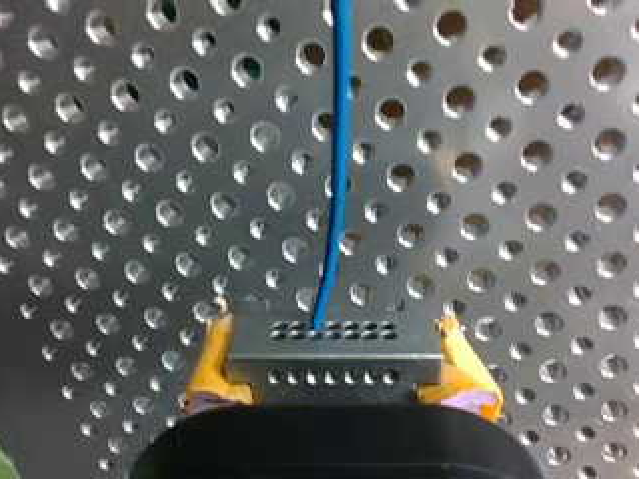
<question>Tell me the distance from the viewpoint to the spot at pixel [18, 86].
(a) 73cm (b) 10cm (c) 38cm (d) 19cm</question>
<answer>(d) 19cm</answer>
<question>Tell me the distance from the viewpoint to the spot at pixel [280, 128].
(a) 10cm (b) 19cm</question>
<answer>(b) 19cm</answer>
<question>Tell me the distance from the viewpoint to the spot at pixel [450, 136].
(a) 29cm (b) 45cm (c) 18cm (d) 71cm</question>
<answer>(c) 18cm</answer>
